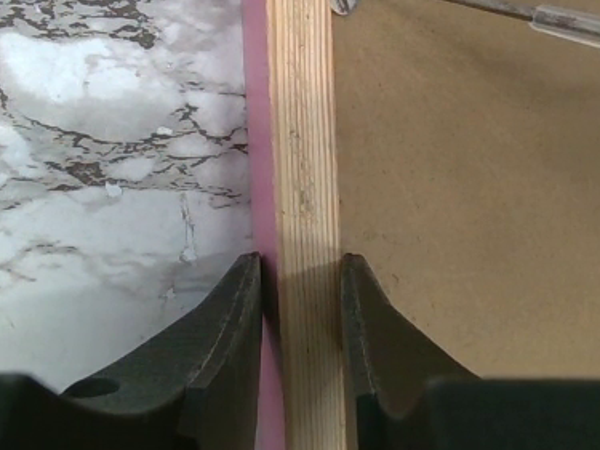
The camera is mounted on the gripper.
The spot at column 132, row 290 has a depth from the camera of 0.147 m.
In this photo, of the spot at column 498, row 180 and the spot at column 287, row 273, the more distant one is the spot at column 498, row 180.
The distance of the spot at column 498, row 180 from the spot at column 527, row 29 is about 0.042 m.
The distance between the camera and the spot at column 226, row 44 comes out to 0.150 m.
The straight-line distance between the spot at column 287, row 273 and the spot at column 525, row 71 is 0.088 m.
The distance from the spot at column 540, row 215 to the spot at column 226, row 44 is 0.098 m.
